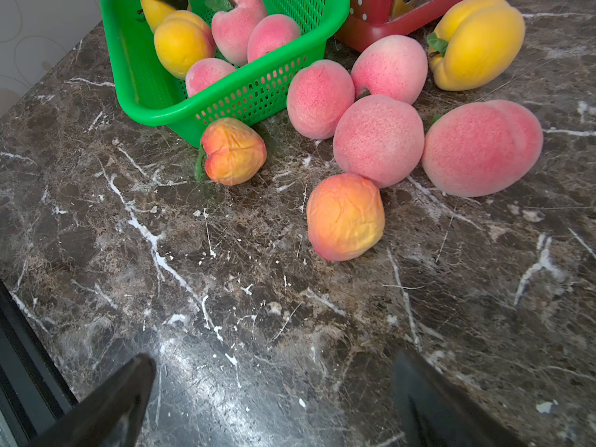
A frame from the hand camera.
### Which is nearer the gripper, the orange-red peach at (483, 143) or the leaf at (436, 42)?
the orange-red peach

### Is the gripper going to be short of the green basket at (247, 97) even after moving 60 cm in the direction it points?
no

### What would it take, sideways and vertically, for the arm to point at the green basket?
3.3 cm left; 7.9 cm up

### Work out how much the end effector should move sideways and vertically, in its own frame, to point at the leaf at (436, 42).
17.1 cm right; 12.8 cm up

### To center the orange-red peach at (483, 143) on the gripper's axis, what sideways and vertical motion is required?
16.0 cm right; 5.2 cm up

